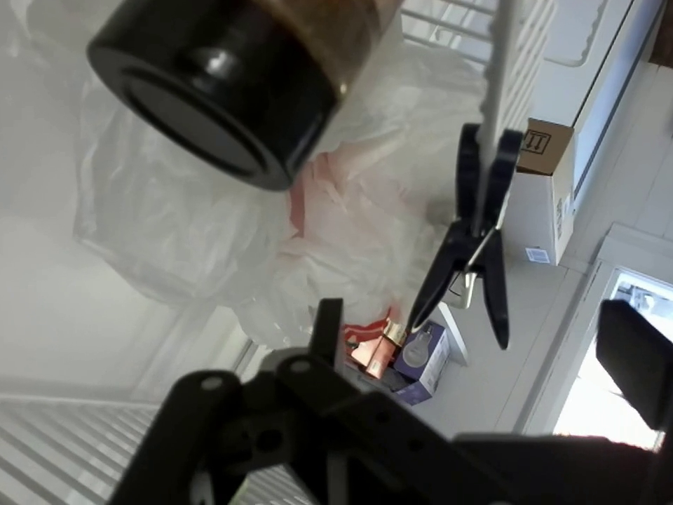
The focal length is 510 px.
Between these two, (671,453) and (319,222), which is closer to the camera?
(671,453)

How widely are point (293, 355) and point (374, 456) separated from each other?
0.041 metres

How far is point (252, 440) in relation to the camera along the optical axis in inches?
4.47

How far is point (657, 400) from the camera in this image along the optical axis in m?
0.122

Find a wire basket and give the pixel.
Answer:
(498, 84)

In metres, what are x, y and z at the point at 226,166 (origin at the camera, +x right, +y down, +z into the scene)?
(-0.024, -0.019, 0.114)

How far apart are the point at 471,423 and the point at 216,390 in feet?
4.485

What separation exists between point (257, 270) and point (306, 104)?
0.108 metres

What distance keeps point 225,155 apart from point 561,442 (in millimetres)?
86

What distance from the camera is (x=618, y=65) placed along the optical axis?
3.577ft

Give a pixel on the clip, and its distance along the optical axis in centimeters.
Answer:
(463, 241), 16.4 centimeters

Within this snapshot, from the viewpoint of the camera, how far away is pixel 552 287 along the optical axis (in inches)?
56.70

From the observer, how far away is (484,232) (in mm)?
161

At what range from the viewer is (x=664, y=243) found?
4.648ft

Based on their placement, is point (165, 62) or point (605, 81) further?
point (605, 81)

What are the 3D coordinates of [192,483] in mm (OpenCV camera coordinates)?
(-23, 37, 84)

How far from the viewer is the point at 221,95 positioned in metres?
0.090

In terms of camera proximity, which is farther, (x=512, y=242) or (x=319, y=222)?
(x=512, y=242)

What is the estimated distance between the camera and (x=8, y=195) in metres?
0.168
